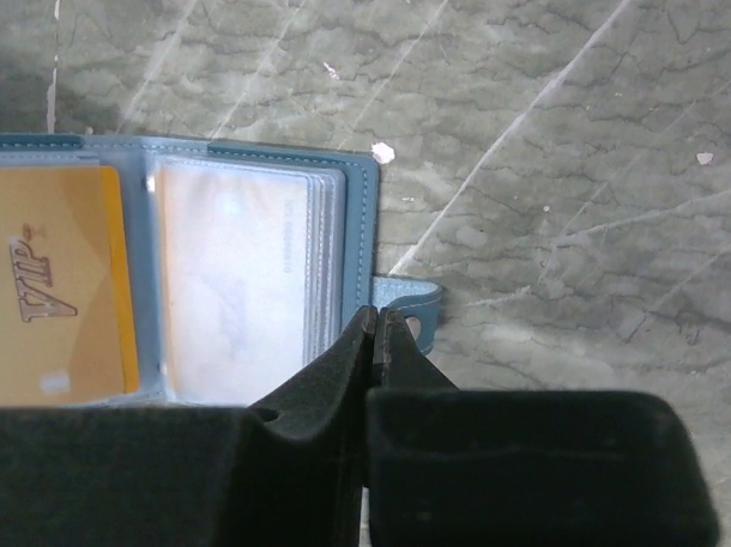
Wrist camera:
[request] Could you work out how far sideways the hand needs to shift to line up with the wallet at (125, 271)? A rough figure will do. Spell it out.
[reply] Left by eighty-nine millimetres.
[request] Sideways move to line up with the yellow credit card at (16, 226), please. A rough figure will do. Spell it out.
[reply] Left by one hundred twelve millimetres.
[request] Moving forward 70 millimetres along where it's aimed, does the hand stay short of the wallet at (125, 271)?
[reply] Nope.
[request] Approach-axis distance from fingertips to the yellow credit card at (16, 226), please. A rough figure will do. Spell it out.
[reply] Twenty-six millimetres.
